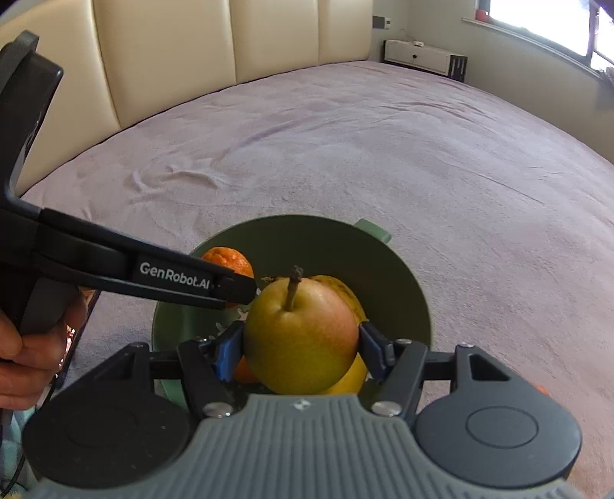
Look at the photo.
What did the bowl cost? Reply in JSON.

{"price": null, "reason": "can't tell from the photo"}

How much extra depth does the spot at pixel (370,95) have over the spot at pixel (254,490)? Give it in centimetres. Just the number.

75.2

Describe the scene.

A gripper holds a yellow and reddish fruit with a short stem above a dark green bowl with other fruit in it. The bowl sits on a bed with a plain greyish-mauve cover and a padded cream headboard. A hand is visible on the left, and a white cabinet and a window are in the background.

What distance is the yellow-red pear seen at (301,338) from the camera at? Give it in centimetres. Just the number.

10.9

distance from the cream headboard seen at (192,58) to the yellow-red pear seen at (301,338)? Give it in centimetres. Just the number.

99.7

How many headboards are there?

Just one headboard.

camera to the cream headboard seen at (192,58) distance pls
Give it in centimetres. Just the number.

72.6

